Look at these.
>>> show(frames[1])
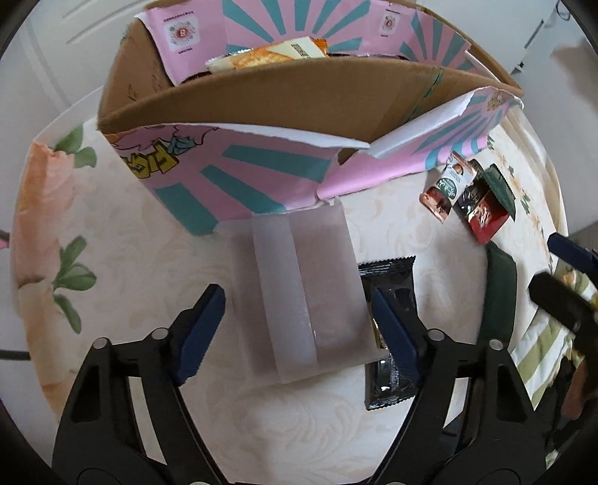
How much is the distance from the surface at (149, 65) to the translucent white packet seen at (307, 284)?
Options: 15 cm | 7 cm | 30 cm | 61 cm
15 cm

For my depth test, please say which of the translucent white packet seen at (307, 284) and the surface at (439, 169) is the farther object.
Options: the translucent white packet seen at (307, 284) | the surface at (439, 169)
the surface at (439, 169)

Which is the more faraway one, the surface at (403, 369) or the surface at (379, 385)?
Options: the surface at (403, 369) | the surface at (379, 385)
the surface at (379, 385)

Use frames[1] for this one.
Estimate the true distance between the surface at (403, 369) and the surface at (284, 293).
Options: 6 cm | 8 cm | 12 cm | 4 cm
6 cm

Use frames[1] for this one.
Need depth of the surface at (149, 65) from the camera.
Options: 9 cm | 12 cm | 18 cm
9 cm

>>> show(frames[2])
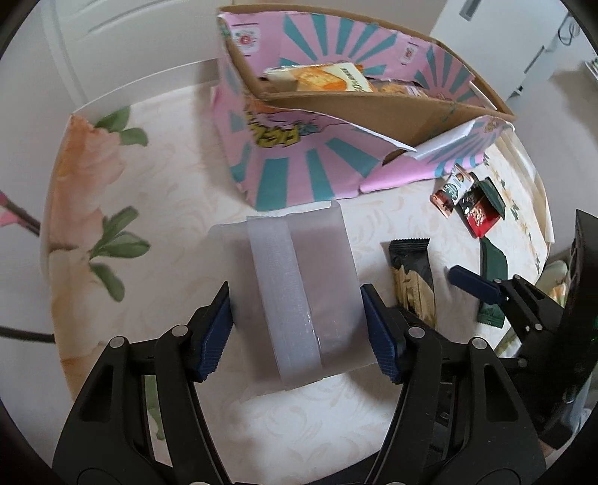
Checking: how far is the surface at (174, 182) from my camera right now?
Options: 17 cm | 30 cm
17 cm

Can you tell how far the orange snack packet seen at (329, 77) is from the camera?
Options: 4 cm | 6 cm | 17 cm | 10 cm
17 cm

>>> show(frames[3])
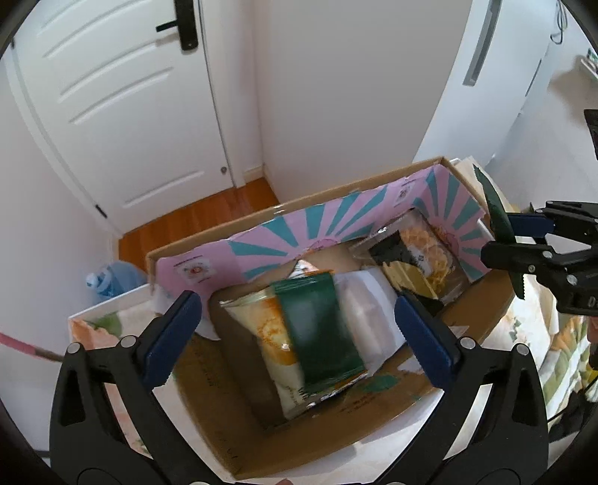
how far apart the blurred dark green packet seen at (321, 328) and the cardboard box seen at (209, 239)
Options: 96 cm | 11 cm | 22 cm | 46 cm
11 cm

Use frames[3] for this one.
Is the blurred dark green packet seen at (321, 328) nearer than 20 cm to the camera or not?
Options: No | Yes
Yes

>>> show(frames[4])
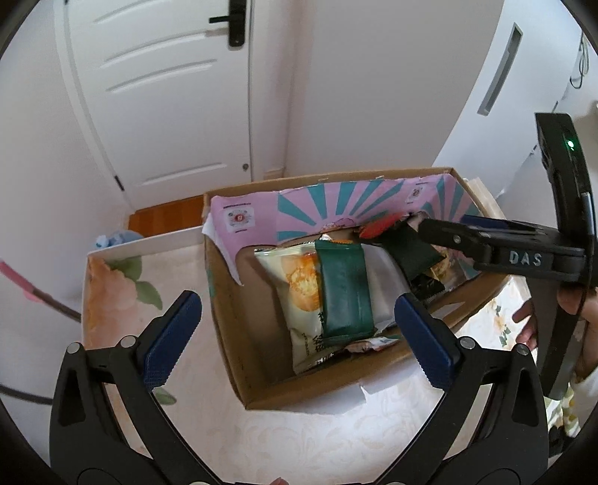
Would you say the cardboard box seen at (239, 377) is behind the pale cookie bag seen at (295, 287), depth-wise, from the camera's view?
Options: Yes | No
No

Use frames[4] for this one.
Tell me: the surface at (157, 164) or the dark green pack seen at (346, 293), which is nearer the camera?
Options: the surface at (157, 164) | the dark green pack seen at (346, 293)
the dark green pack seen at (346, 293)

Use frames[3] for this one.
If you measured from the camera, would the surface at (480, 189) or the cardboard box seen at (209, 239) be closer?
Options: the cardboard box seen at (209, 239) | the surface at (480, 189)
the cardboard box seen at (209, 239)

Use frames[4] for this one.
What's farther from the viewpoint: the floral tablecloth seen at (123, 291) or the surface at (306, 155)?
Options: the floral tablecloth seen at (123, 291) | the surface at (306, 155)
the surface at (306, 155)

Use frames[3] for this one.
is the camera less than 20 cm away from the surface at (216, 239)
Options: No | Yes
Yes

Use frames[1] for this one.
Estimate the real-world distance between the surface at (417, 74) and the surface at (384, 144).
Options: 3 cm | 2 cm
3 cm

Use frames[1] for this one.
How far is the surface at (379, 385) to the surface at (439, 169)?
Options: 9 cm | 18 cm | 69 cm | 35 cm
18 cm

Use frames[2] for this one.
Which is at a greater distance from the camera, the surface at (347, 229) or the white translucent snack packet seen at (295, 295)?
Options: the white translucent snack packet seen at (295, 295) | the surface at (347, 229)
the surface at (347, 229)

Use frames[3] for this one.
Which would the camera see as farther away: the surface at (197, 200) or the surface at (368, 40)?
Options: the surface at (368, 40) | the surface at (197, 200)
the surface at (197, 200)

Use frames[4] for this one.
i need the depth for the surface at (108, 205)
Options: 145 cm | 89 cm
89 cm

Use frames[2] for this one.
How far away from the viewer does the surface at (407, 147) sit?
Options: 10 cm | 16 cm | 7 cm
10 cm

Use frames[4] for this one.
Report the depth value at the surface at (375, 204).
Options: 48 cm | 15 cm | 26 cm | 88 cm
26 cm

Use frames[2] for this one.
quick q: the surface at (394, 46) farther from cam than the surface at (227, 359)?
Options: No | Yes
Yes

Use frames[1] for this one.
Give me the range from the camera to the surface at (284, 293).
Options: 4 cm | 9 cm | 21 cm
9 cm

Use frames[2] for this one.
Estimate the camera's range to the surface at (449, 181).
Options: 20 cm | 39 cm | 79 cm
20 cm

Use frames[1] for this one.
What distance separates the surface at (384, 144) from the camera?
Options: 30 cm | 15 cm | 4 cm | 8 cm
8 cm

